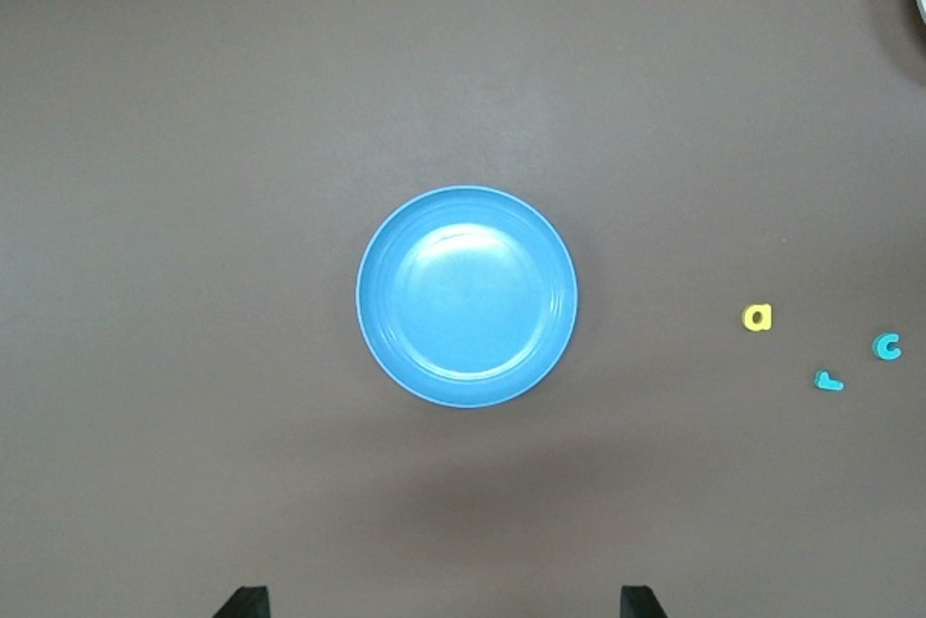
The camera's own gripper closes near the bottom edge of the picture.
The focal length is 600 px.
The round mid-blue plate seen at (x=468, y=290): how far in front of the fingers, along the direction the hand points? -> about 393 millimetres
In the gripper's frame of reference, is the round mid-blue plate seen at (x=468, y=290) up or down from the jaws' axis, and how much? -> up: 105 millimetres
